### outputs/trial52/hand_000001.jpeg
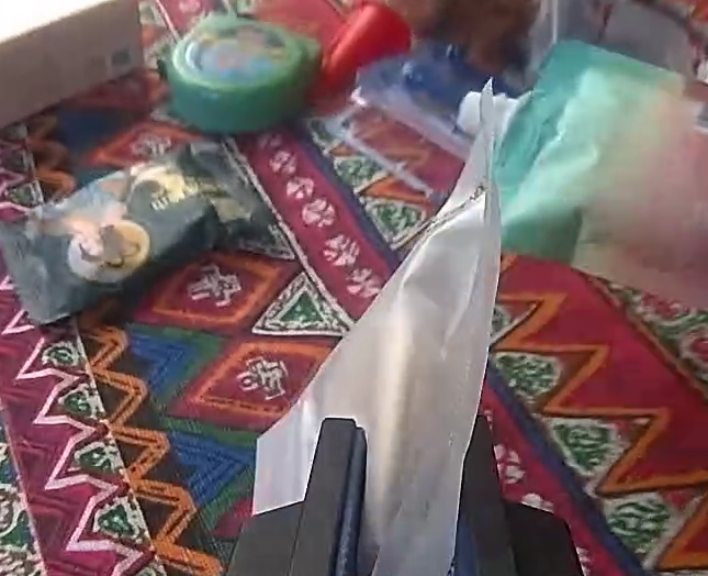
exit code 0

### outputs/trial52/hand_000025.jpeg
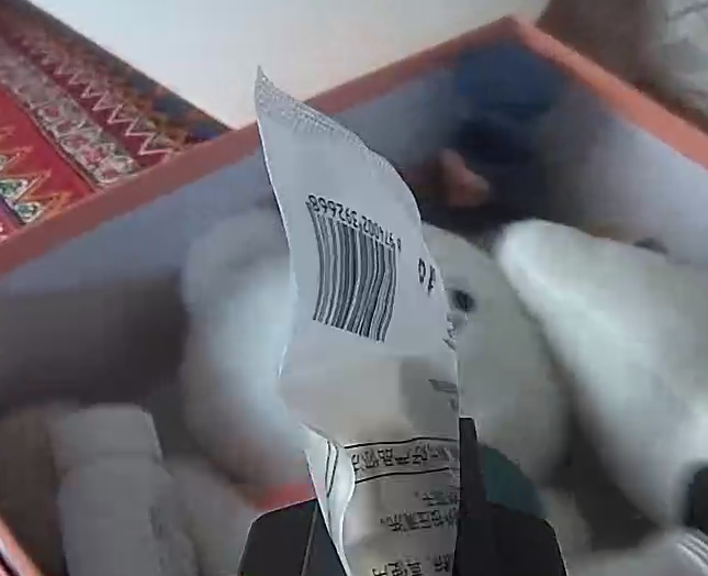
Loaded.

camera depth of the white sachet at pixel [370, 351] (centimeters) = 9.8
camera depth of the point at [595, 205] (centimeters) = 37.7
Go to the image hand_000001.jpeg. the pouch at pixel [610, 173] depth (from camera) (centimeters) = 15.5
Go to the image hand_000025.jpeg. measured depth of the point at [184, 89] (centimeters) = 44.4
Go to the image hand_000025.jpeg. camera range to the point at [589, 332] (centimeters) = 26.4
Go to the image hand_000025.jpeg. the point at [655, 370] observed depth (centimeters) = 25.1
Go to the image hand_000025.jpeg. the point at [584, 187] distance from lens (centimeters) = 37.9
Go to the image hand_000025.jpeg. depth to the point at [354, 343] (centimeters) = 9.7
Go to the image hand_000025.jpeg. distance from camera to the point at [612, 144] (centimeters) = 35.6
